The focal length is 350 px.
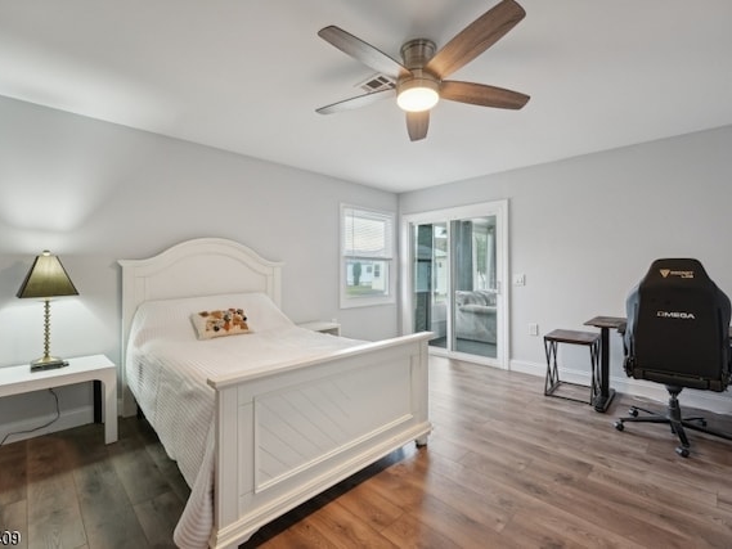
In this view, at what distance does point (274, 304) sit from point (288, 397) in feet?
7.12

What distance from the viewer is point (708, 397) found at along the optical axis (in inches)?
119

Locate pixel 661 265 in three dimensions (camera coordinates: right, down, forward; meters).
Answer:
(1.96, -0.06, 2.36)

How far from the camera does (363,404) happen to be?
2.03 meters

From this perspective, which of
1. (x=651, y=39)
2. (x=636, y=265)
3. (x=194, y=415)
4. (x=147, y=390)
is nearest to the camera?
(x=194, y=415)

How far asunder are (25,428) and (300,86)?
3.09 m

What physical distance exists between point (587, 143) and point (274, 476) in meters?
3.75

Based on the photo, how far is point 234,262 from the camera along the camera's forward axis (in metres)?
3.51

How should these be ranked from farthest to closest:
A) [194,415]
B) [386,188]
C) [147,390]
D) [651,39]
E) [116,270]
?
[386,188], [116,270], [147,390], [651,39], [194,415]

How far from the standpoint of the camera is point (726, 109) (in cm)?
269

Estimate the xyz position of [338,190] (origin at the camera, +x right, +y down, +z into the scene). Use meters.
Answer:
(-0.35, -1.08, 4.53)

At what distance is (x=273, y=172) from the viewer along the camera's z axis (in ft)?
12.7

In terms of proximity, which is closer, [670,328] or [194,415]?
[194,415]

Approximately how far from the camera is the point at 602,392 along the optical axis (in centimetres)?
315

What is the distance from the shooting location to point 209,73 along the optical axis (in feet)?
7.10

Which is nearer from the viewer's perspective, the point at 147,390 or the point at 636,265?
the point at 147,390

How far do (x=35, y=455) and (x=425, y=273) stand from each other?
436 cm

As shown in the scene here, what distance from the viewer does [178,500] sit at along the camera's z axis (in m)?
1.80

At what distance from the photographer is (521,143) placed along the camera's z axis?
3.34m

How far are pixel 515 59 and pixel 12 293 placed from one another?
11.9 feet

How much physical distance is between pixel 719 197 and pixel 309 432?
3795 mm

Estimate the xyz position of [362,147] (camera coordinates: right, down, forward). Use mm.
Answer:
(-41, -1234, 3404)

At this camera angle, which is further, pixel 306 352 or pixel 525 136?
pixel 525 136
